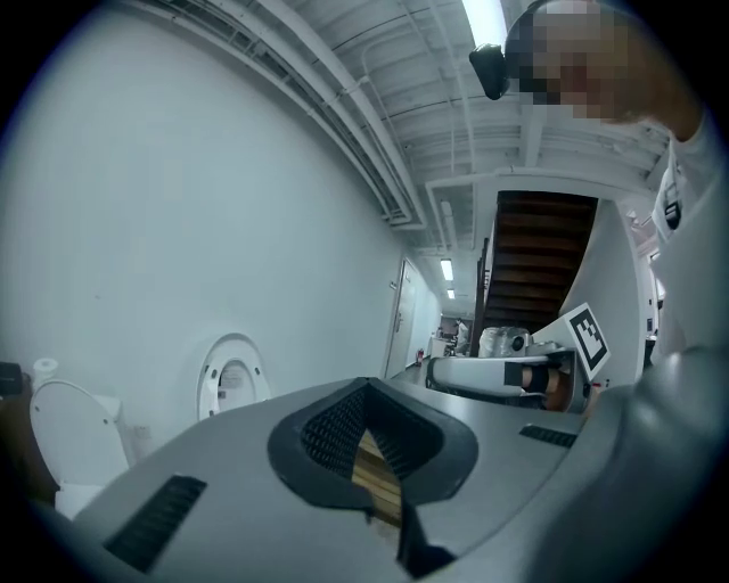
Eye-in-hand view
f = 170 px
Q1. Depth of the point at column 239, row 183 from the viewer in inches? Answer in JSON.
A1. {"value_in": 29}

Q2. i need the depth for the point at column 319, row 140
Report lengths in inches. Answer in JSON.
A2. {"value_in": 44}

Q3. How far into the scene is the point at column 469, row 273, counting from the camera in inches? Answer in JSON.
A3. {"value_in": 141}

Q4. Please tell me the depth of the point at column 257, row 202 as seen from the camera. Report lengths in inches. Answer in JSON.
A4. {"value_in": 33}

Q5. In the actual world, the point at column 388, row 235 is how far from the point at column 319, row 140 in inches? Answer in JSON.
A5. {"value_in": 57}

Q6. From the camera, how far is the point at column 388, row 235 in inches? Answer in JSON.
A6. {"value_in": 90}

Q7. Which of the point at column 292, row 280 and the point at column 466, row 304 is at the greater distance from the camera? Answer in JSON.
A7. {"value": "point at column 466, row 304"}

